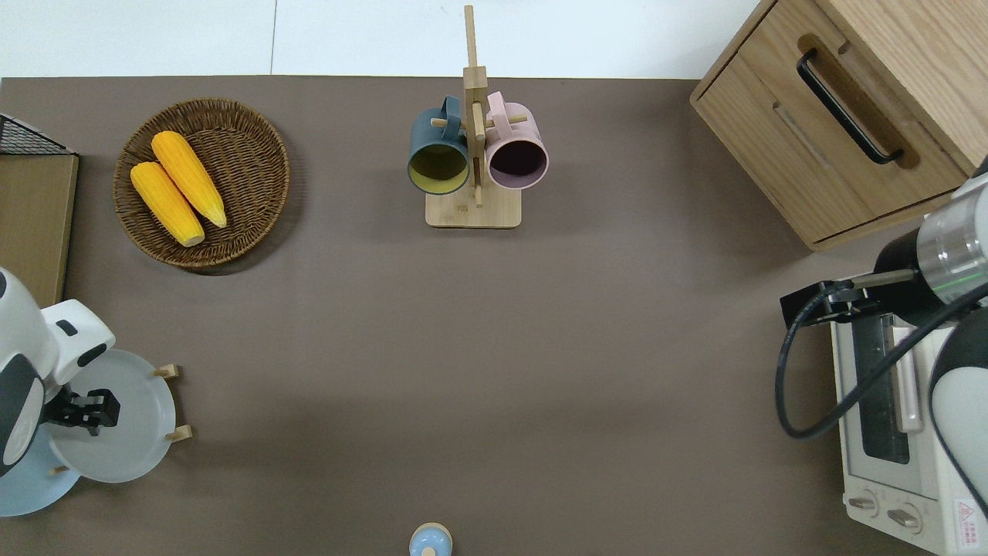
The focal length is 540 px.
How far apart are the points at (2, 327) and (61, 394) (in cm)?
18.6
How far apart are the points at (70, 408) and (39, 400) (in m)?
0.169
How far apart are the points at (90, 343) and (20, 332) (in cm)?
11.9
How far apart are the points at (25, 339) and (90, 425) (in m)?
0.247
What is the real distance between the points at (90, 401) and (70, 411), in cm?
2.0
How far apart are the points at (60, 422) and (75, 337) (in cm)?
13.4
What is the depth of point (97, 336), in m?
0.557
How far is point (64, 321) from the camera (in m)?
0.547
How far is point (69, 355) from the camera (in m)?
0.529
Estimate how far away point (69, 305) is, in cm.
56.2
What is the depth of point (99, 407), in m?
0.603
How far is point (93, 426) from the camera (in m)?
0.641
